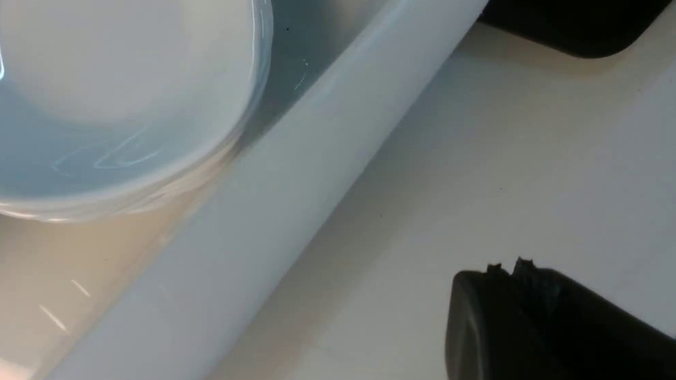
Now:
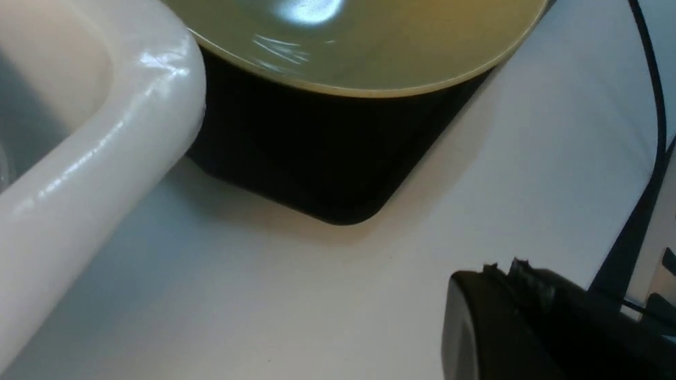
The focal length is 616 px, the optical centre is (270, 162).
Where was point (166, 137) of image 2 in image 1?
[460, 15]
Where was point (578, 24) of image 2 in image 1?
out of view
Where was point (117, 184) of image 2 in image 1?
[416, 66]
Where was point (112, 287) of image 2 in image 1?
hidden
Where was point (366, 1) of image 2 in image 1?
out of view
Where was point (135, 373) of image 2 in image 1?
[375, 195]
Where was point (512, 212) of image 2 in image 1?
out of view
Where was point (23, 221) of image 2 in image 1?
[337, 104]
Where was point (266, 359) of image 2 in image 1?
[497, 189]
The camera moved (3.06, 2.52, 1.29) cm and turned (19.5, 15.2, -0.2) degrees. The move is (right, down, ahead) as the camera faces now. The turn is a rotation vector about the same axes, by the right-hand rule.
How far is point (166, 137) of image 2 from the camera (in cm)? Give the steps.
Same point in image 1: (460, 15)
Lens distortion: small
Without the rotation = (460, 15) rotated by (-19.5, -15.2, 0.2) degrees = (287, 231)
Parallax in x = 287 - 166 = 121 px
Pixels from centre = 287 - 270 = 17 px
Depth = (focal length · move right - pixels from centre · move ahead) / parallax = (616 · 3.06 - 17 · 1.29) / 121 = (1884.96 - 21.93) / 121 = 1863.03 / 121 = 15.4 cm
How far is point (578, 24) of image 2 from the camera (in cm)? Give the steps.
Same point in image 1: out of view, so can't triangulate
Depth ≈ 39.3 cm
